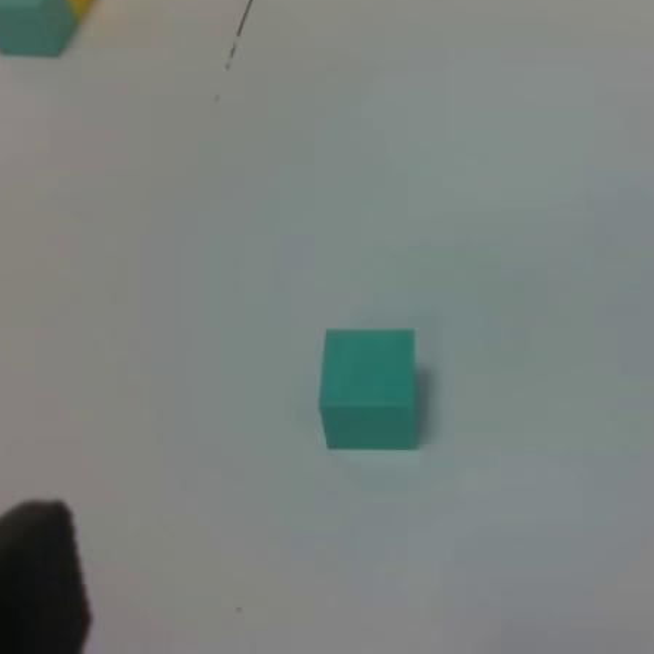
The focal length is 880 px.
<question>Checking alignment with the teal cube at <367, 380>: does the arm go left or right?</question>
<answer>Left</answer>
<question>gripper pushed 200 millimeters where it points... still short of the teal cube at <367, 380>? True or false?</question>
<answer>True</answer>
